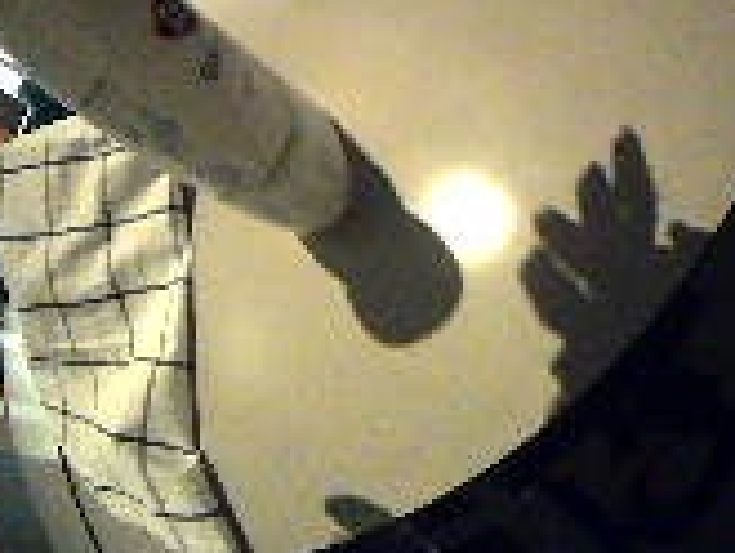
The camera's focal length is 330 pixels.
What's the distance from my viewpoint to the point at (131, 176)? Somewhere near 9 in.
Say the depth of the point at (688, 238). Around 4 in.
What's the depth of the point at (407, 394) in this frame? Around 6 in.
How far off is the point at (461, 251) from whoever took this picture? Around 5 in.
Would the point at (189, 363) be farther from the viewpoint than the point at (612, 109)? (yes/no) Yes.
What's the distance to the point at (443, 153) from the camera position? Somewhere near 6 in.
